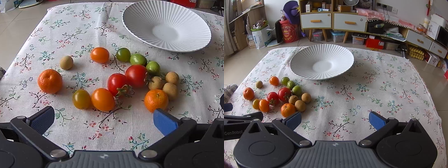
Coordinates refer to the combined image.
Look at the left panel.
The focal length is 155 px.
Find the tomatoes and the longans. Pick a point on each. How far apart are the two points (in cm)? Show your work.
Tomatoes: at (135, 75), depth: about 23.7 cm
Longans: at (170, 91), depth: about 22.5 cm
Gap across the image: about 5.9 cm
Depth gap = 23.7 - 22.5 = 1.2 cm
Distance = sqrt(gap across the image^2 + depth gap^2) = sqrt(5.9^2 + 1.2^2) = 6.0 cm
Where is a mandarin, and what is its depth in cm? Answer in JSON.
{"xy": [156, 101], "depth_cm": 21.0}
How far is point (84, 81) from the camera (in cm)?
27.0
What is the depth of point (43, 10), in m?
1.155
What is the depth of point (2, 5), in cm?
119.6
